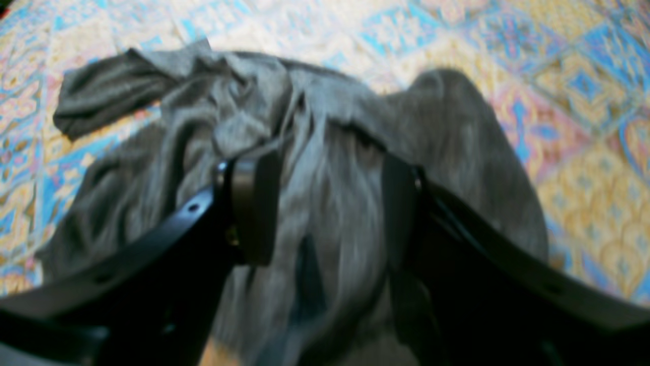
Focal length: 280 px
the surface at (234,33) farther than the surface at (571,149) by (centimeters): 13.2
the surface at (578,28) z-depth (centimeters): 29.5
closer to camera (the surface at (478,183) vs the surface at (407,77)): surface at (478,183)
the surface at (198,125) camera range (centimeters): 25.6
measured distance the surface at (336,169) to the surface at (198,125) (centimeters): 13.8
